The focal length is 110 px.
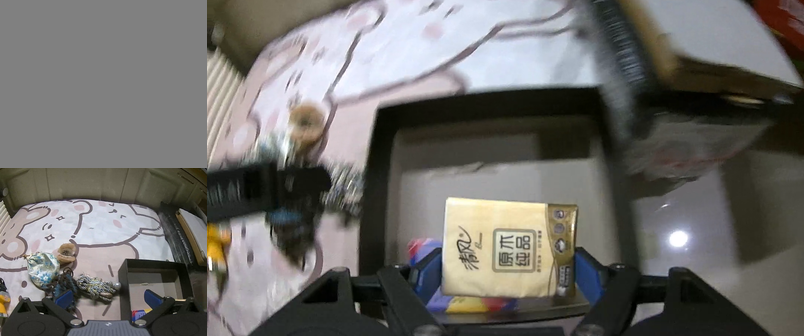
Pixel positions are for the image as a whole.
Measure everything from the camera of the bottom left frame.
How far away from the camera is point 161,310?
0.198ft

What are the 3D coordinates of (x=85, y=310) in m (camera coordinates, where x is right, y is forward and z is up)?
(-0.044, 0.213, -0.131)

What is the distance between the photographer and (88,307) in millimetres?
217

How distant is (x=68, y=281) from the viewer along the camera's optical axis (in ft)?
0.67

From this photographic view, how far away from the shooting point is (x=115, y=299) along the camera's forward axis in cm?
23.6

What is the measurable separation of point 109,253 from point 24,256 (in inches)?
10.03

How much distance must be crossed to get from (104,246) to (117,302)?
16.7cm

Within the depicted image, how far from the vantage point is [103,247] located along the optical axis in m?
0.32

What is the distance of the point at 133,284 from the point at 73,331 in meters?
0.24

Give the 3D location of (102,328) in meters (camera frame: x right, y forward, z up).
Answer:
(-0.001, 0.048, -0.042)

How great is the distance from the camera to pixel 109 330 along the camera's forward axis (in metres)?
0.05

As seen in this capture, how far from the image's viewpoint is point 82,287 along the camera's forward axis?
0.712ft

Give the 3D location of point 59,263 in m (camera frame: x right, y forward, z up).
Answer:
(-0.110, 0.247, -0.027)

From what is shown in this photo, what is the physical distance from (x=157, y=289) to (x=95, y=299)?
16.9cm

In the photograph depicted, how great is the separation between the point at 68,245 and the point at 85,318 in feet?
0.60

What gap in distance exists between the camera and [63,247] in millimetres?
262

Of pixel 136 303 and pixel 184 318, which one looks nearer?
pixel 184 318

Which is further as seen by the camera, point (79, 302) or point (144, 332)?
point (79, 302)

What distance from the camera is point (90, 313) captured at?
0.21m

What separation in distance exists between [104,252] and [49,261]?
0.509 ft

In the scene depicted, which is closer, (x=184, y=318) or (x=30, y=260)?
(x=184, y=318)
